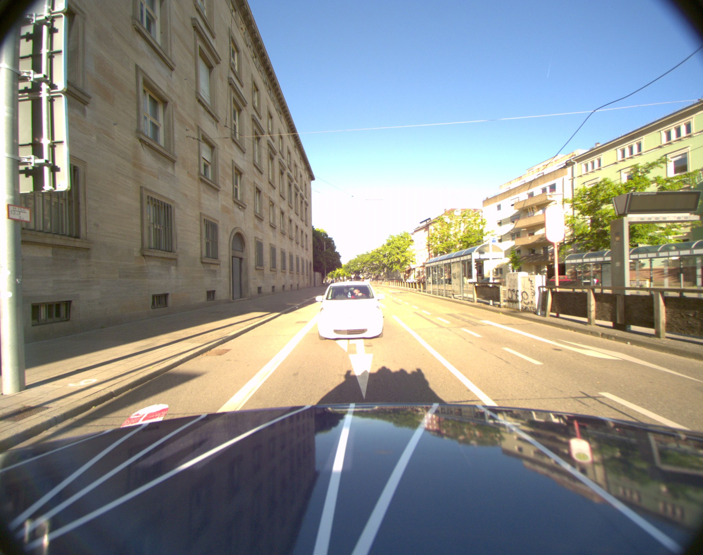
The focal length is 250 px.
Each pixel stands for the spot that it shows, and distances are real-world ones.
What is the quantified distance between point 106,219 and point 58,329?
335 cm

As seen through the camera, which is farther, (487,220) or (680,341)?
(487,220)

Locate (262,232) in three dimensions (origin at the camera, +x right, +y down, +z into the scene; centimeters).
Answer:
(-737, -386, 2014)

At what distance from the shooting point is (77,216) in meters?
6.65

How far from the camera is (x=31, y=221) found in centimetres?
595

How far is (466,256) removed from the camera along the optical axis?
1334 cm

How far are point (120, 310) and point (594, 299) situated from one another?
13658mm

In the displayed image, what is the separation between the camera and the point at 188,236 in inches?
439

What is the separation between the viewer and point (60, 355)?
527 centimetres

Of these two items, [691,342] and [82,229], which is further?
[82,229]

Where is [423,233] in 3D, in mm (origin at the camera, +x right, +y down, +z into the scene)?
(19557, -13064, 68502)

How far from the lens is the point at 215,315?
11.0 metres

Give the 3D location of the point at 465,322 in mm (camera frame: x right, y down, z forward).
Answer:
(3899, 1475, 8585)

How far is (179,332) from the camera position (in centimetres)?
764

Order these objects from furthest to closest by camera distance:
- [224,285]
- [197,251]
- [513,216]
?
1. [513,216]
2. [224,285]
3. [197,251]

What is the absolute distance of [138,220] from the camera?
8.60 m

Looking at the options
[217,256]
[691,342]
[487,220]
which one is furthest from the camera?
[487,220]

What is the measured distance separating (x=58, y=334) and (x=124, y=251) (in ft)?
9.70

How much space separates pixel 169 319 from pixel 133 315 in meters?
1.47

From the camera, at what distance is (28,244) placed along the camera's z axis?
559cm

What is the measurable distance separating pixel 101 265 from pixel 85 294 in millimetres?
937

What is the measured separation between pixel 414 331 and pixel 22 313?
376 inches

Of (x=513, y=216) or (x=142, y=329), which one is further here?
(x=513, y=216)
